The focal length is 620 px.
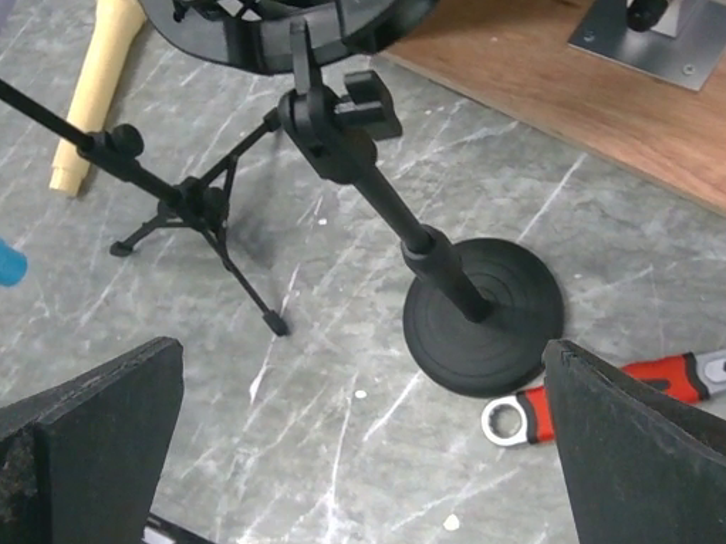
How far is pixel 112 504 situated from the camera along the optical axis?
0.113m

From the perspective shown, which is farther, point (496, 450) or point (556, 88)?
point (556, 88)

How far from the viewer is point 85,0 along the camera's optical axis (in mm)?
705

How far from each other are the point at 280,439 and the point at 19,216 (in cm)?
38.6

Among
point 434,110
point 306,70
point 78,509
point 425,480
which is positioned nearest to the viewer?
point 78,509

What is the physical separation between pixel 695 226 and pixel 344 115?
0.982ft

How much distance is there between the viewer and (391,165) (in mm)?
491

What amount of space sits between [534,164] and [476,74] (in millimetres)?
86

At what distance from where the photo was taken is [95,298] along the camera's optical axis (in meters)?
0.565

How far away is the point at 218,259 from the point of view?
0.527 metres

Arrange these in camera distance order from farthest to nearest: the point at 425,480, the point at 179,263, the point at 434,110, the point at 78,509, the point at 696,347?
the point at 179,263 > the point at 434,110 > the point at 425,480 > the point at 696,347 > the point at 78,509

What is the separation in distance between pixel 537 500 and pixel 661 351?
121 mm

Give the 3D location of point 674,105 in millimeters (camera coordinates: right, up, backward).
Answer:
(210, 112, -407)

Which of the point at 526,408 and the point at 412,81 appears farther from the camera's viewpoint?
the point at 412,81

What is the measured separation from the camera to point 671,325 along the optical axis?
379 millimetres

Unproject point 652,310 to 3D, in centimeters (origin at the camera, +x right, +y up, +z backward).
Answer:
(18.5, -2.4, -38.6)

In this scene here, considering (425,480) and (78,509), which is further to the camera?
(425,480)

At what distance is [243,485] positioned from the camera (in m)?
0.456

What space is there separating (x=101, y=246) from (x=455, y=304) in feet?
1.201

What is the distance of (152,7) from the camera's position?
0.637 ft

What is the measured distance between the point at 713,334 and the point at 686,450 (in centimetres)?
34.0

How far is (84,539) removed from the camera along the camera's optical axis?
0.103 m

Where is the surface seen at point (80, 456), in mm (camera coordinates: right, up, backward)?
(-46, -30, -102)
